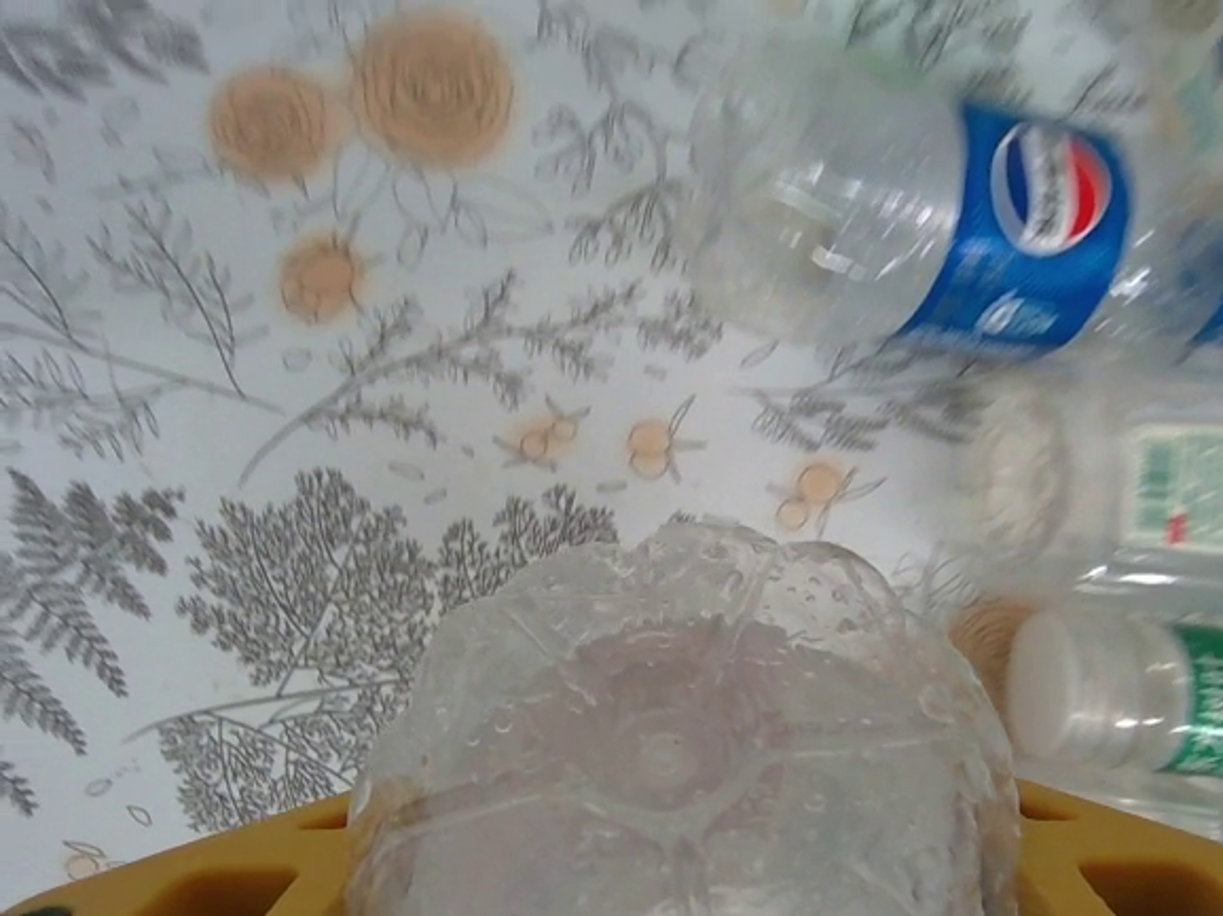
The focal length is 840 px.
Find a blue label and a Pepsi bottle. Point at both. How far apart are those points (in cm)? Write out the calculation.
Blue label: at (1042, 233), depth ≈ 17.0 cm
Pepsi bottle: at (868, 206), depth ≈ 16.5 cm
Offset across the image ≈ 3.7 cm
Depth offset = 17.0 - 16.5 = 0.5 cm
Distance = sqrt(offset across the image^2 + depth offset^2) = sqrt(3.7^2 + 0.5^2) = 3.7 cm
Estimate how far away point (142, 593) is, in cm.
21.0
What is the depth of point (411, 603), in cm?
21.8
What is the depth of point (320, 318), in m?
0.211
